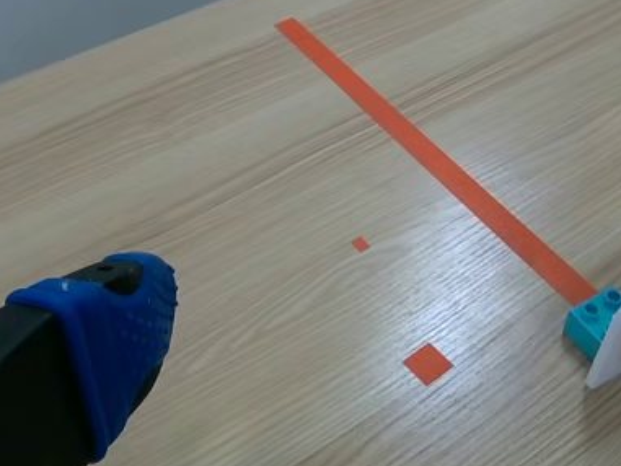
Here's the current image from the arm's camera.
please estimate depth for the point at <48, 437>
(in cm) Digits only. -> 8.9
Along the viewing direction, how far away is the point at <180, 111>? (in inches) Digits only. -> 19.5
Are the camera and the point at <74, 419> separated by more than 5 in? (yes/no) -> no
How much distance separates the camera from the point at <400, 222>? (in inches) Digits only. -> 16.2
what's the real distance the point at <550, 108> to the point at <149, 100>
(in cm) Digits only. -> 30.3
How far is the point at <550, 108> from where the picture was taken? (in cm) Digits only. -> 46.6
